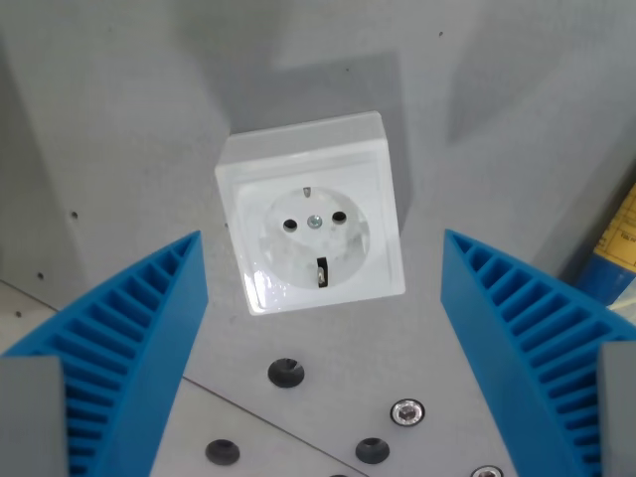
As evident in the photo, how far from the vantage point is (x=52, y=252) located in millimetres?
275

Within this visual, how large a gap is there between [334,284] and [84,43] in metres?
0.14

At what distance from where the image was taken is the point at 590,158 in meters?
0.25

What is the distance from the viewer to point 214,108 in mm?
246

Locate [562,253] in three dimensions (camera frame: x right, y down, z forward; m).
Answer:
(0.108, 0.004, 0.270)

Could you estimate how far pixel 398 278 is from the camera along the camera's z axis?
0.23 m

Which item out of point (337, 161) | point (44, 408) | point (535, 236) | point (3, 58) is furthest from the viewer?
point (535, 236)

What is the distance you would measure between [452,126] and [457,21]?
4.0 centimetres

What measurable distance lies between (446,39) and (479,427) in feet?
0.63

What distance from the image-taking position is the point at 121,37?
236 mm

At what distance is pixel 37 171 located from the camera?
259 mm

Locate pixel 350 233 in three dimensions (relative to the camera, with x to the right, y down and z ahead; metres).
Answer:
(0.011, -0.004, 0.227)

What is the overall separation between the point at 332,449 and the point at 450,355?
0.273 ft

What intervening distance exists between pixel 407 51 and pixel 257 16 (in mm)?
59

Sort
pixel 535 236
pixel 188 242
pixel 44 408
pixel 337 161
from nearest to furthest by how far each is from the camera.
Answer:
1. pixel 44 408
2. pixel 188 242
3. pixel 337 161
4. pixel 535 236

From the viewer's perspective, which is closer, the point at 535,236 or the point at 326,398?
the point at 535,236

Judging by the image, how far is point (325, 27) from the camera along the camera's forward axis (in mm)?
233

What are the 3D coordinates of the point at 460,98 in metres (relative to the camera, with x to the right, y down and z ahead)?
(0.056, -0.059, 0.243)

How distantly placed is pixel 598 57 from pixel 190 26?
0.16 m

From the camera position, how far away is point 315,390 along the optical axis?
30.4cm

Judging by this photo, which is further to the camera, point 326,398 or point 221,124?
point 326,398

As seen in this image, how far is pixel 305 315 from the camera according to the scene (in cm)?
28.6

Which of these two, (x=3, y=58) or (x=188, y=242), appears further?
(x=3, y=58)
